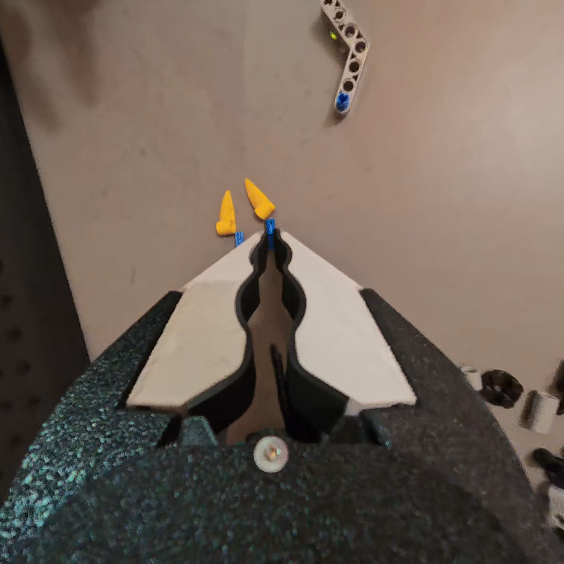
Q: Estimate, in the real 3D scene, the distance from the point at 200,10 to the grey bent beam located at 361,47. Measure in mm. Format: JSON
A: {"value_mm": 88}
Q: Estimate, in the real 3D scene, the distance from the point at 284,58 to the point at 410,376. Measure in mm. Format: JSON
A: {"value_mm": 154}
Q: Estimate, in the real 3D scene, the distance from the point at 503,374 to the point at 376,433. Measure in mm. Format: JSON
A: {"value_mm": 113}
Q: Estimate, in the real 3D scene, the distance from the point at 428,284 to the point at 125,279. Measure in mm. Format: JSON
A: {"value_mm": 170}
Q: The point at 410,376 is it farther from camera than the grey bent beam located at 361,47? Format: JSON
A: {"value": false}
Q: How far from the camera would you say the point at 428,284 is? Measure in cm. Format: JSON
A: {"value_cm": 14.4}
